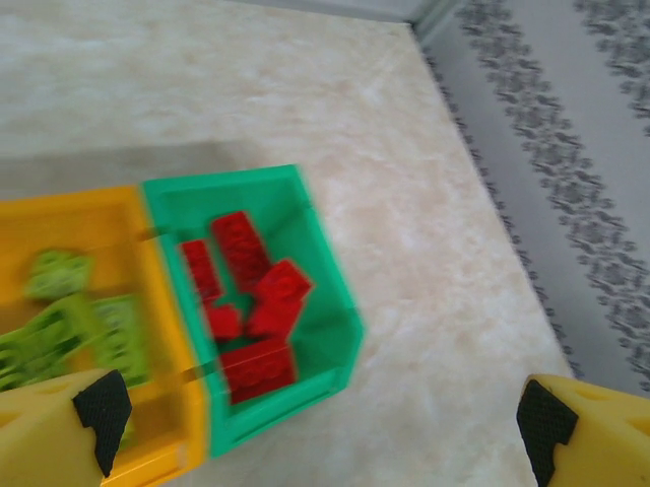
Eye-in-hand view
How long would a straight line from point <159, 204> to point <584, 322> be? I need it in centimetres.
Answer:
57.9 centimetres.
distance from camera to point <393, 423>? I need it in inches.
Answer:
14.6 inches.
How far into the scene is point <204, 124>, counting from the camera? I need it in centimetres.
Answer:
37.9 centimetres.
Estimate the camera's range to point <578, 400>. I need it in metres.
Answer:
0.076 metres.
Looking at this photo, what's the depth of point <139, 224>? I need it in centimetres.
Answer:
24.2 centimetres.
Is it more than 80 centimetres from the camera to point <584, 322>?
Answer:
No.
